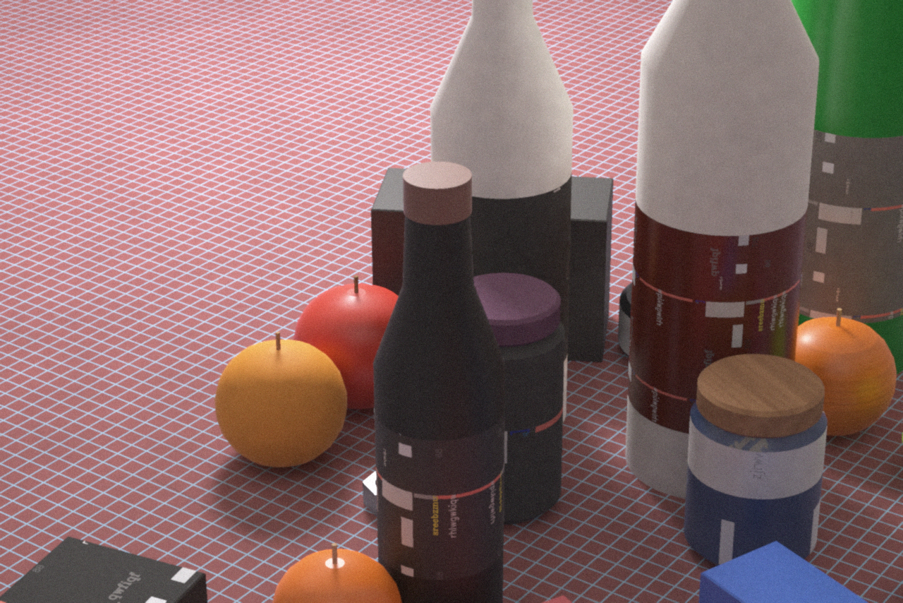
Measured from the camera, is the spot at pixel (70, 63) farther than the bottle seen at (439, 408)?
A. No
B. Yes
B
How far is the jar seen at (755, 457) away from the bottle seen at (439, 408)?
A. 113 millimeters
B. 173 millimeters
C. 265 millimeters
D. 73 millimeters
B
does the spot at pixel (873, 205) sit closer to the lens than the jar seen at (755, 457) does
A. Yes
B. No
B
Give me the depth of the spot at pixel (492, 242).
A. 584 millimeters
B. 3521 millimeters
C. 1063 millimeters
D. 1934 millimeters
C
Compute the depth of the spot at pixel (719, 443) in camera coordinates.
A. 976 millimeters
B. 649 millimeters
A
